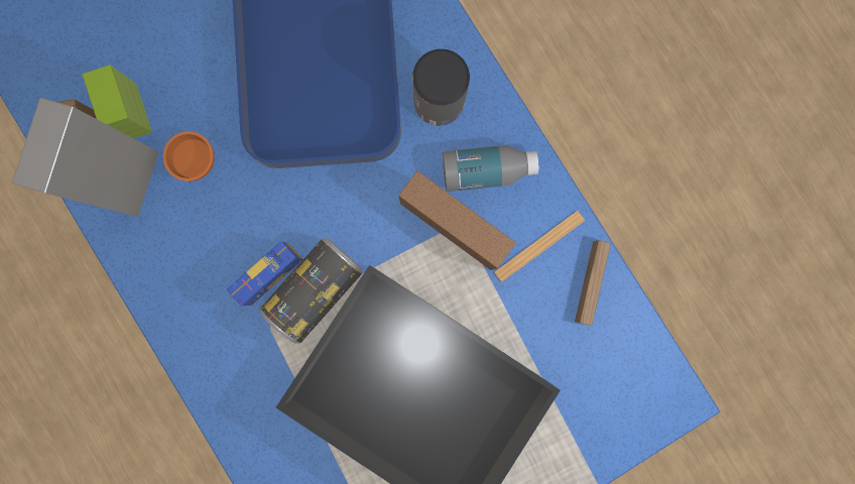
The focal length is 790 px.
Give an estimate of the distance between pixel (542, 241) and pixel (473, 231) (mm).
131 millimeters
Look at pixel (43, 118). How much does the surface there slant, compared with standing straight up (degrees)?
90°
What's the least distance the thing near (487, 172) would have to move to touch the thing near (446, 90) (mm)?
38 millimeters
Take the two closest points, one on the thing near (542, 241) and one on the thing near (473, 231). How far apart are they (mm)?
5 millimeters
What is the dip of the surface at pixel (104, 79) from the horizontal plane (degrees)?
0°
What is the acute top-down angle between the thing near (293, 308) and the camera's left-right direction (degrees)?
49°
